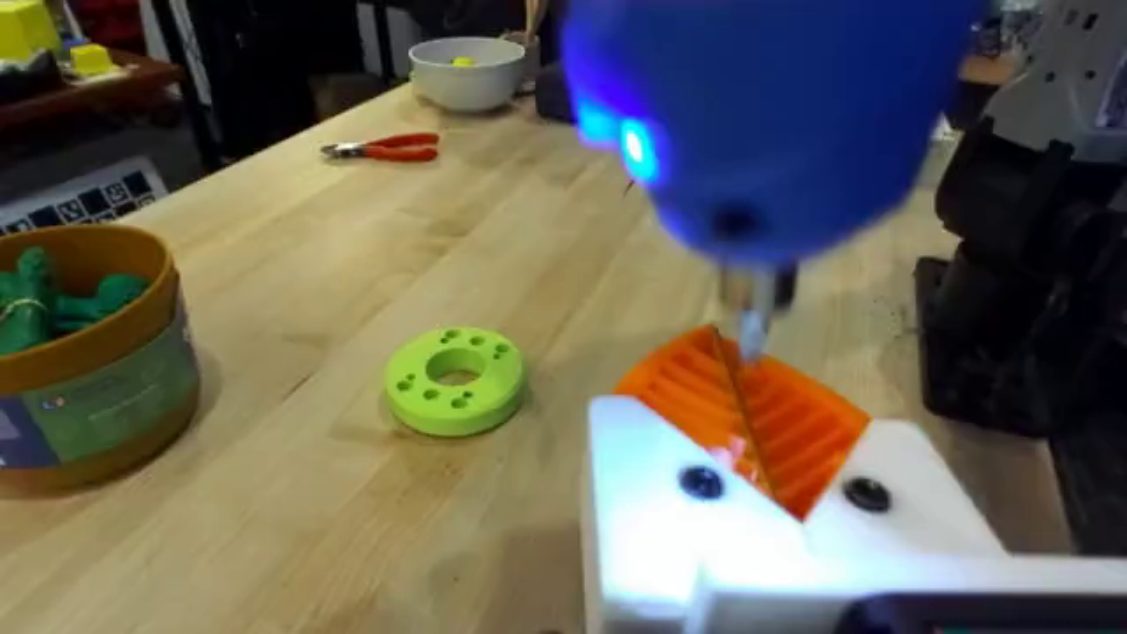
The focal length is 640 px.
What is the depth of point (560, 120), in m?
0.84
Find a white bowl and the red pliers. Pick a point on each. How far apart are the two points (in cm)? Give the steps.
White bowl: pixel (467, 73), depth ~ 78.5 cm
Red pliers: pixel (379, 150), depth ~ 72.9 cm
Offset across the image ~ 14.4 cm
Depth offset = 78.5 - 72.9 = 5.6 cm
Total distance = sqrt(offset across the image**2 + depth offset**2) = sqrt(14.4**2 + 5.6**2) = 15.5 cm
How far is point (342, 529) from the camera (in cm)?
33.3
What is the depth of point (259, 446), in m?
0.38
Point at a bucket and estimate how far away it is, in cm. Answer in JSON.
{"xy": [106, 398], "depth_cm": 32.7}
